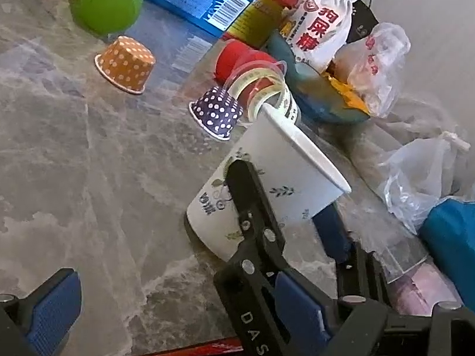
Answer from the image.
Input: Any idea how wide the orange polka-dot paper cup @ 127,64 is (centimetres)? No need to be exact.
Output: about 4 cm
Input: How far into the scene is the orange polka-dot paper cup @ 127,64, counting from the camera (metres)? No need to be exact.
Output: about 0.33 m
